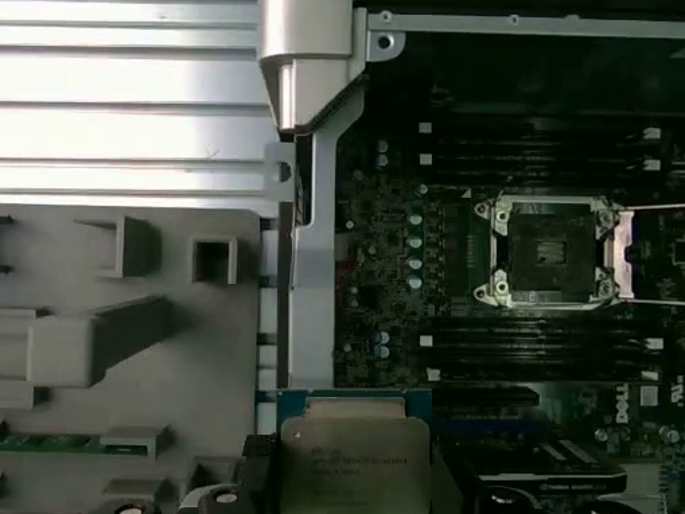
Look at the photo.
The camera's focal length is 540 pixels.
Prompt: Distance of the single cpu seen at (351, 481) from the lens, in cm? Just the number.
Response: 15.1

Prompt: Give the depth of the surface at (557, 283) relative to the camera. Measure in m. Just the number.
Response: 0.358

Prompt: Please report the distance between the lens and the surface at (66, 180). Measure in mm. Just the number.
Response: 363

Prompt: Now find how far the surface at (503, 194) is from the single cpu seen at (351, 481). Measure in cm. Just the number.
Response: 25.3

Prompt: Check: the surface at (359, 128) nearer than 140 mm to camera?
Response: no

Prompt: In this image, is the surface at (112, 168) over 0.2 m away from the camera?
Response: yes

